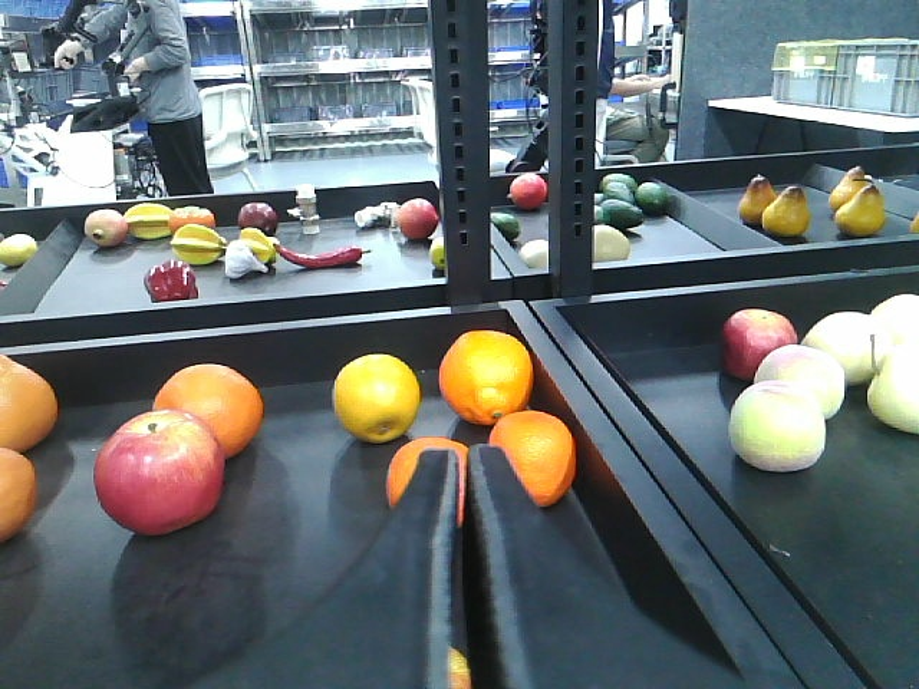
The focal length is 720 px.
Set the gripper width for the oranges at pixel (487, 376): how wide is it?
The physical width of the oranges at pixel (487, 376) comes out to 9.3 cm.
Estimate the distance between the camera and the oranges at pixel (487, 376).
The oranges at pixel (487, 376) are at a depth of 67.4 cm.
